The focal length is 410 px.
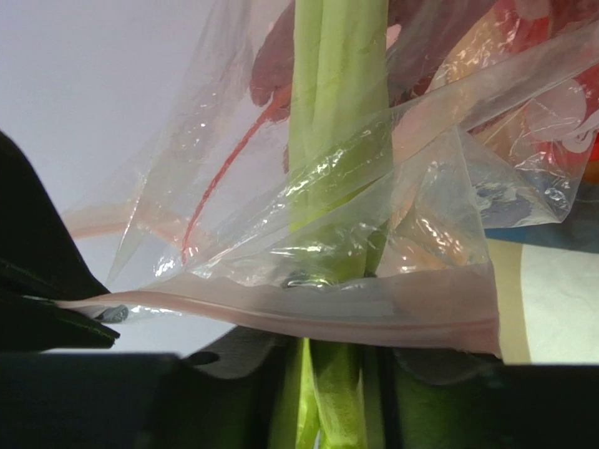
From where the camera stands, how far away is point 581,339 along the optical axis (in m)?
0.271

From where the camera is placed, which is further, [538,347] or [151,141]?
[151,141]

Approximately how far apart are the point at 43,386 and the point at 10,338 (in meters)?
0.077

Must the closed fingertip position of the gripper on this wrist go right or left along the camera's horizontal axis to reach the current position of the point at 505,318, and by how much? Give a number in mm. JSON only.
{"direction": "right", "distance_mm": 166}

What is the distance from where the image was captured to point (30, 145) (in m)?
0.535

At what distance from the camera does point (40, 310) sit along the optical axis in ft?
0.336

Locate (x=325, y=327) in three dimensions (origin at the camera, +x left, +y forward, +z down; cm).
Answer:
(-0.6, 9.3, 2.4)

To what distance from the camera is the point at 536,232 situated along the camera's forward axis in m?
0.303

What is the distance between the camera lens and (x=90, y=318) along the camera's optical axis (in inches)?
4.79

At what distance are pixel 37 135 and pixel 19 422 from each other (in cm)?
60.2

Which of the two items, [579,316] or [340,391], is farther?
[579,316]

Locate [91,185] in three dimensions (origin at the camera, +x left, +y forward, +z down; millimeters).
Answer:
(270, 553, -51)

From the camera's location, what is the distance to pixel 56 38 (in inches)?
20.95

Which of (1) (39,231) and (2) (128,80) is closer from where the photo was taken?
(1) (39,231)

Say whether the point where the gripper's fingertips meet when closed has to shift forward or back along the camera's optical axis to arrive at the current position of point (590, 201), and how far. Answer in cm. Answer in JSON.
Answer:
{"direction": "forward", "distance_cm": 14.7}

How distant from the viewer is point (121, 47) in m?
0.555

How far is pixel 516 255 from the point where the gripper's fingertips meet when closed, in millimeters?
232

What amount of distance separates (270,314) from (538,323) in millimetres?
288

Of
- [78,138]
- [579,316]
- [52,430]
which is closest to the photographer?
[52,430]

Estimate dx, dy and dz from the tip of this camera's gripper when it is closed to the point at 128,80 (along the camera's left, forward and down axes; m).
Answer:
(0.239, 0.411, -0.211)

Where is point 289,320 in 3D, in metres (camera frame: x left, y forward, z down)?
(0.002, 0.093, 0.022)

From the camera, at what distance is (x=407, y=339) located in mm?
82

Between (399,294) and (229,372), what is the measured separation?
0.227 ft

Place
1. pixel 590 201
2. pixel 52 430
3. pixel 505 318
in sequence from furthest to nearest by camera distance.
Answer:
1. pixel 505 318
2. pixel 590 201
3. pixel 52 430

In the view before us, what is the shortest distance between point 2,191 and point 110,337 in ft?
0.209

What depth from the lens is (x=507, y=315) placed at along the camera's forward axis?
332 millimetres

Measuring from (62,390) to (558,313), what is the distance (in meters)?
0.332
